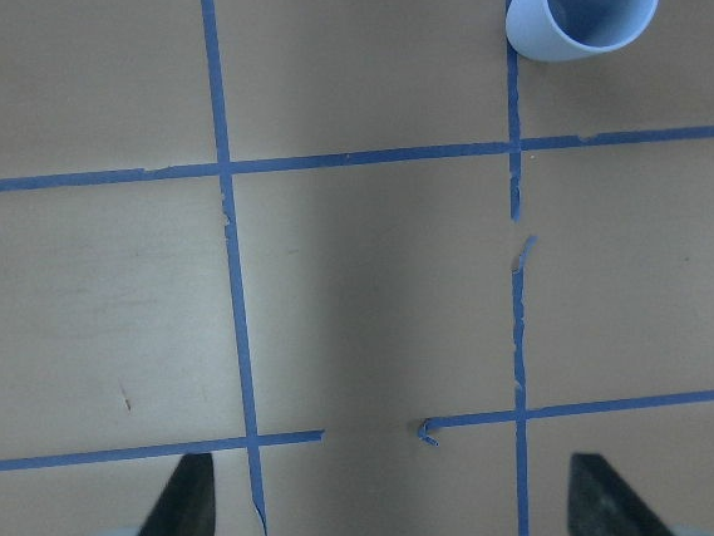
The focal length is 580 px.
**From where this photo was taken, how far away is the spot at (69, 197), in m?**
0.466 meters

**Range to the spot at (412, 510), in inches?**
21.3 inches

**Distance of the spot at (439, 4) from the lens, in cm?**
46.5 centimeters

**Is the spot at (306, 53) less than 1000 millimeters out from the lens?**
Yes

